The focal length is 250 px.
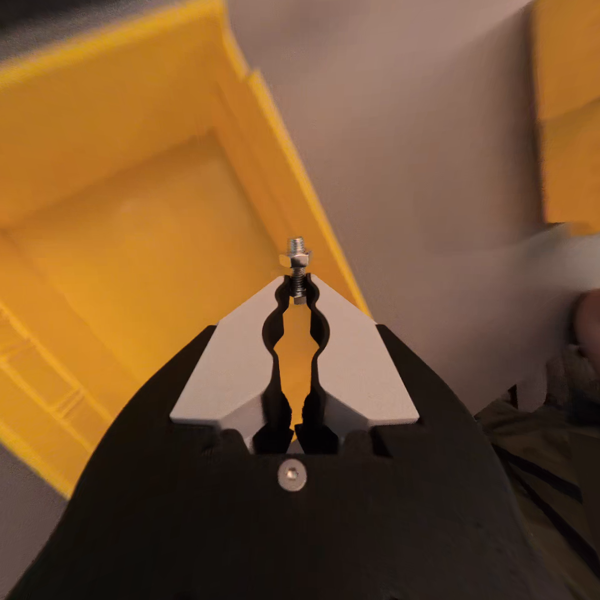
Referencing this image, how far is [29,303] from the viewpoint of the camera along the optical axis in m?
0.184

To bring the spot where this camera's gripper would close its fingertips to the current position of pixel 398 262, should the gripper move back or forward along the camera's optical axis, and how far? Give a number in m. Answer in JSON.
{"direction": "forward", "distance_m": 0.153}

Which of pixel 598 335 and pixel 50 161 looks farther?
pixel 598 335

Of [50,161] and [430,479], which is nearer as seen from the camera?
[430,479]

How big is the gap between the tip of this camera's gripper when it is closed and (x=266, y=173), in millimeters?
90

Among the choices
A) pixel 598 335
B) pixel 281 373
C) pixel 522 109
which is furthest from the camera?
pixel 598 335

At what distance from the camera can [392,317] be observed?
0.316 meters

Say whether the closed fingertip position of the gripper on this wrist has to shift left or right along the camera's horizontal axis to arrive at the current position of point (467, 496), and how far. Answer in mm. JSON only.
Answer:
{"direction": "right", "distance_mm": 34}

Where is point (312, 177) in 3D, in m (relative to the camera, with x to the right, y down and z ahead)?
(0.013, -0.126, 0.258)

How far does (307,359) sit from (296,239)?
189 mm

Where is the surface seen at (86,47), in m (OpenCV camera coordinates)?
(-0.099, -0.116, 0.116)

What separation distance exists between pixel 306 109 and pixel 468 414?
0.283 meters

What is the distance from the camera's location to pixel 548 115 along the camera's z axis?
0.318 meters

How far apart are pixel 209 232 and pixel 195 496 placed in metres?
0.226

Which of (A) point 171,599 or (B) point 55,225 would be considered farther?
(B) point 55,225

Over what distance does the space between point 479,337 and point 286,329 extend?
11.43 inches

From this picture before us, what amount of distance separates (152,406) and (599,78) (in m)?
0.488

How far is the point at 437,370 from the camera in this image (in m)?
0.353

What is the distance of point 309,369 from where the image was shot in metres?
0.293

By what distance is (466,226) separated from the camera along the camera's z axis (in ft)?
1.069

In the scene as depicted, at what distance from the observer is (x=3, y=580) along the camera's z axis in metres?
0.235

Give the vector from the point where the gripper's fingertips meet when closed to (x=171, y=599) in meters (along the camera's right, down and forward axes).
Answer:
(-0.018, 0.058, -0.116)

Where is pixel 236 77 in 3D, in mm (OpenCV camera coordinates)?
(-37, -130, 147)

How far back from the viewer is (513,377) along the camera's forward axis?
40.1 centimetres

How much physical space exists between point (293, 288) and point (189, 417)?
0.086m

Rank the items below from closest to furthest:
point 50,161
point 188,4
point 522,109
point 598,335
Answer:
point 188,4 → point 50,161 → point 522,109 → point 598,335

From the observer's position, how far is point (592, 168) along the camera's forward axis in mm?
299
